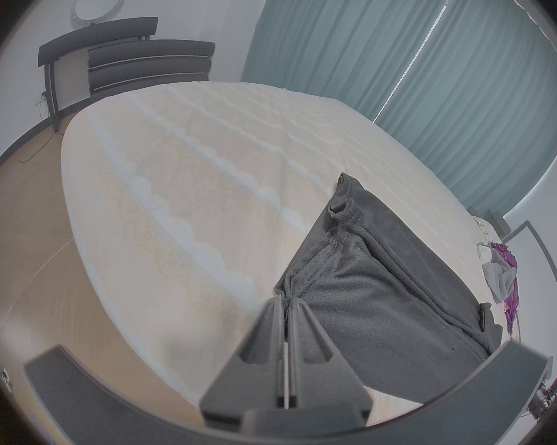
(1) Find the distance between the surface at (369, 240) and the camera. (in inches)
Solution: The depth is 5.9 in.
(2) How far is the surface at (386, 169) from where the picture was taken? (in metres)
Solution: Estimated at 0.341 m.
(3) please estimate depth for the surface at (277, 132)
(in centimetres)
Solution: Maybe 24.6 cm.
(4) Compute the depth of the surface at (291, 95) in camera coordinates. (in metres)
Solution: It's 0.494 m away.
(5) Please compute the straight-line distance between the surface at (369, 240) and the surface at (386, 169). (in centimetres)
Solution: It's about 29.6 cm.
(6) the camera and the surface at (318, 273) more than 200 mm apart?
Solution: No.
